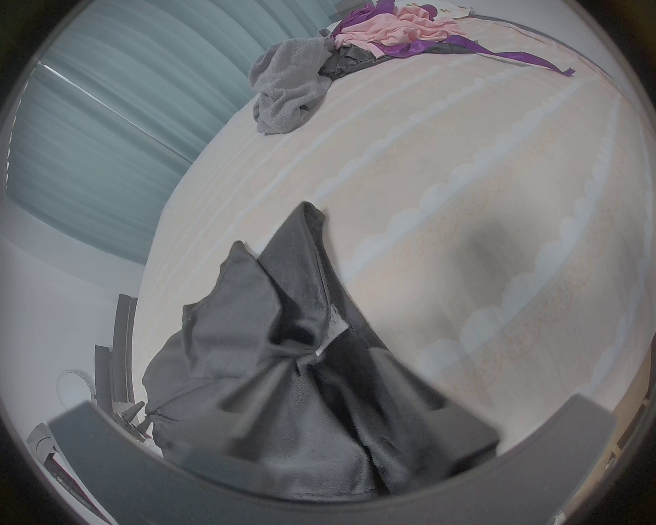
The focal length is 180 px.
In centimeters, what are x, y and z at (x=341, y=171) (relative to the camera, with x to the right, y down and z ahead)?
(1.3, -8.5, 15.4)

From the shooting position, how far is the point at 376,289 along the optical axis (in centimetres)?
10.8

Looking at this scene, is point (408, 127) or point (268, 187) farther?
point (268, 187)

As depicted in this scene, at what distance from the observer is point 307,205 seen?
0.521 feet

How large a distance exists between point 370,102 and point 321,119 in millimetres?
73

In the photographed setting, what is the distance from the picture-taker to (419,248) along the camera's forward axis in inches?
3.98

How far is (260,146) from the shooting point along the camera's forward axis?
0.280 m

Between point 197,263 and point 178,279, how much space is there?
0.110m

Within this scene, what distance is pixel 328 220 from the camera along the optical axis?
143 millimetres

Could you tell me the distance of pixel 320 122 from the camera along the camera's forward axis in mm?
205

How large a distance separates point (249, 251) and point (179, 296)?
225 mm

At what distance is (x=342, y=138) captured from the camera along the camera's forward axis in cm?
17.0

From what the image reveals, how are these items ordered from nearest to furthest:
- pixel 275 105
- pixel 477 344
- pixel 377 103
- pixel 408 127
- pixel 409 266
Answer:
pixel 477 344, pixel 409 266, pixel 408 127, pixel 377 103, pixel 275 105

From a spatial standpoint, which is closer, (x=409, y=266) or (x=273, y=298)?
(x=409, y=266)

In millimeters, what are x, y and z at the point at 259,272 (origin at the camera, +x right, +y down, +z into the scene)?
(-72, 10, 180)

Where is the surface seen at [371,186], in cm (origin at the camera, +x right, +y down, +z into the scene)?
(3.5, -6.1, 13.2)

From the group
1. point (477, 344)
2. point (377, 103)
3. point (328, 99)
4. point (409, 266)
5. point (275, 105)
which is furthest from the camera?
point (328, 99)

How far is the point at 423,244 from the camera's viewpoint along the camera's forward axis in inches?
3.95

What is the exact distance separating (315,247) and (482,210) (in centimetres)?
12.4

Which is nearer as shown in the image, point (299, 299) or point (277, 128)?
point (299, 299)

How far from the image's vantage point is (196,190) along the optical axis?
45.6 cm

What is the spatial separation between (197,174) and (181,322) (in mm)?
665

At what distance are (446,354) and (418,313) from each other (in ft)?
0.090
